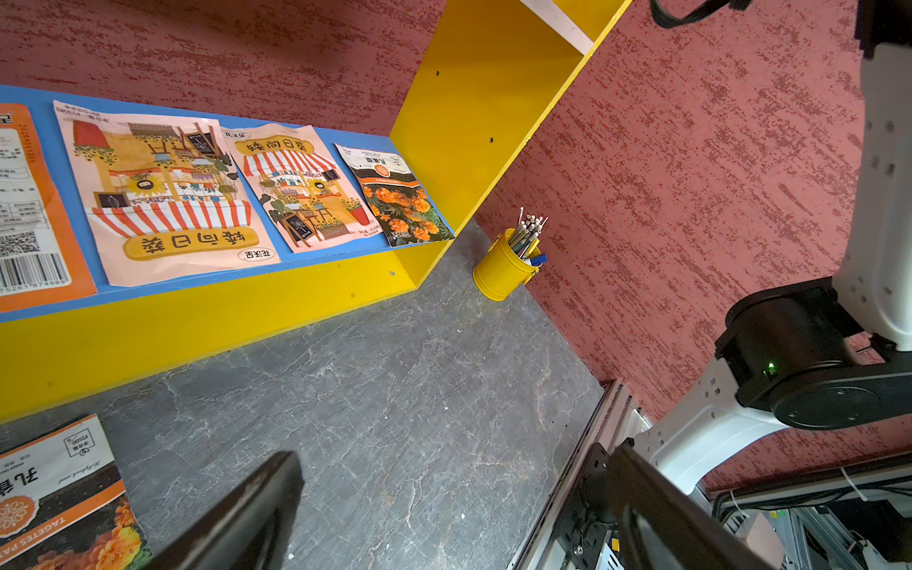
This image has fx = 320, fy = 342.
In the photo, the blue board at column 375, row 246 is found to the left of the gripper.
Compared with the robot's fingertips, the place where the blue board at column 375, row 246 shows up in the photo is higher.
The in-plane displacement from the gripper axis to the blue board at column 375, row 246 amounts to 3.6 inches left and 1.8 inches down.
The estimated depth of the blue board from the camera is 14.9 inches.
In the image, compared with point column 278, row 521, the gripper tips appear higher.
